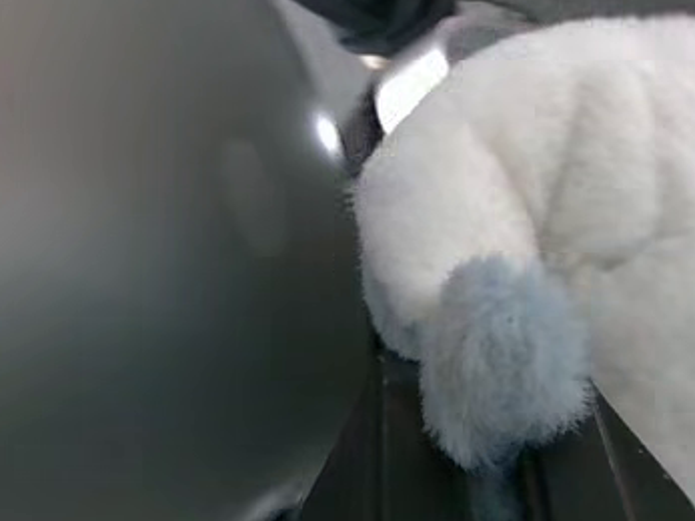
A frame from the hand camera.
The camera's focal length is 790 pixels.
**Question:** What's the distance from my viewpoint to the spot at (x=597, y=29)?
**Answer:** The photo places the spot at (x=597, y=29) at a depth of 4.3 inches.

**Question:** From the camera's point of view, which is nearer: the spot at (x=603, y=491) or the spot at (x=459, y=205)?
**Answer:** When the spot at (x=603, y=491) and the spot at (x=459, y=205) are compared by distance to the camera, the closer is the spot at (x=603, y=491).

**Question:** Along the viewing direction, how far away is the spot at (x=619, y=135)?
**Answer:** The distance between the lens and the spot at (x=619, y=135) is 3.8 inches.

**Question:** closer to camera: the spot at (x=515, y=327) or the spot at (x=531, y=99)?
**Answer:** Of the spot at (x=515, y=327) and the spot at (x=531, y=99), the shallower in depth is the spot at (x=515, y=327).

